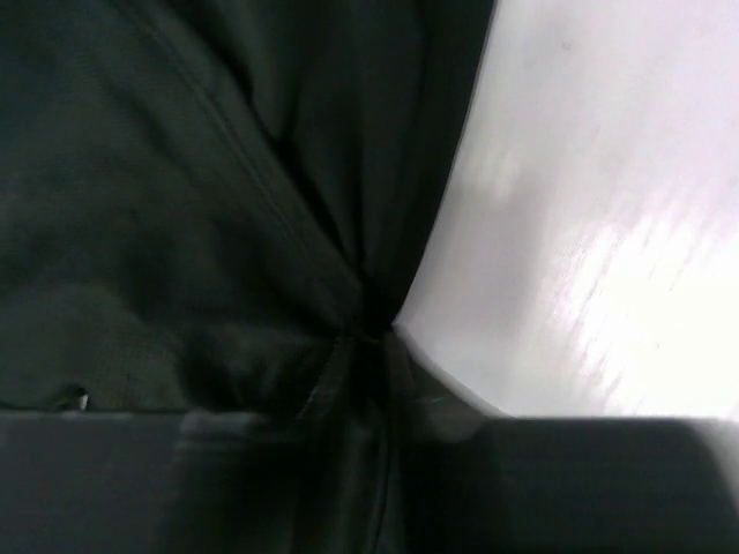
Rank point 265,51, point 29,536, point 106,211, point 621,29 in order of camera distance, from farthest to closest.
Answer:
point 106,211, point 265,51, point 621,29, point 29,536

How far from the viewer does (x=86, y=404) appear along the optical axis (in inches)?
7.24

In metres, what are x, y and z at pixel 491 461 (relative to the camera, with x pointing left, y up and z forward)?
(-0.009, -0.014, 0.034)

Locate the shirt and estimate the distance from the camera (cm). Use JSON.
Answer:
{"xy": [208, 196], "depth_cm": 15.4}

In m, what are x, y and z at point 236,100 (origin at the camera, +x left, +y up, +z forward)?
(0.042, 0.056, 0.144)

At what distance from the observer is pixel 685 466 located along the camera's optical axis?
0.108ft

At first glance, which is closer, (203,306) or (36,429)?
(36,429)

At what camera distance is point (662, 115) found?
4.55 inches

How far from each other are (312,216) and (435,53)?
0.059 meters

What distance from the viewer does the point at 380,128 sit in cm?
13.2

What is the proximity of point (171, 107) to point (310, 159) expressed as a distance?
0.053 m

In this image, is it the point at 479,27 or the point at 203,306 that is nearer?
the point at 479,27

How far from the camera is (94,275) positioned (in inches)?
6.65

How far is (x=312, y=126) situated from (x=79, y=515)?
4.89 inches

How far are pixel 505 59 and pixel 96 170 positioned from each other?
0.471 ft

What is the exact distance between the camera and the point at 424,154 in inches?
5.23

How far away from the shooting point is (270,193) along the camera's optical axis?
14.7cm

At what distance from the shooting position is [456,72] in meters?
0.126
